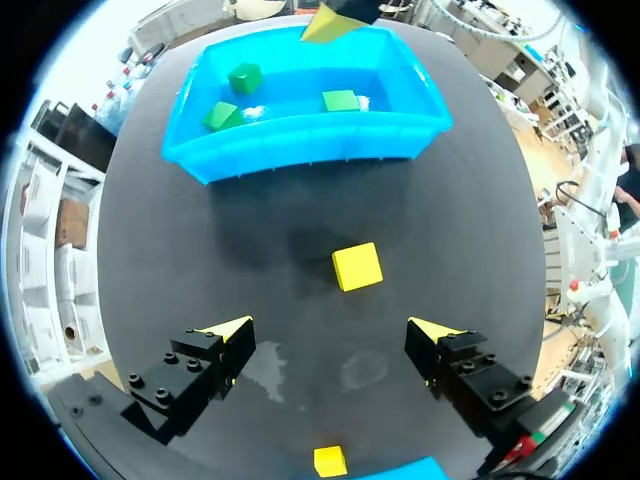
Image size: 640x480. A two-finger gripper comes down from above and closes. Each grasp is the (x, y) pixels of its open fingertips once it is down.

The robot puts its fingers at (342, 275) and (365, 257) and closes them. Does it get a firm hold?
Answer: No

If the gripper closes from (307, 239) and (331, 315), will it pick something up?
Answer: No

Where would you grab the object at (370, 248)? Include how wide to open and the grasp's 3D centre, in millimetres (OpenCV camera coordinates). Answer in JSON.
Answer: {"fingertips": [[322, 274], [382, 259]], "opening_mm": 53, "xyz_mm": [20, 19, 175]}

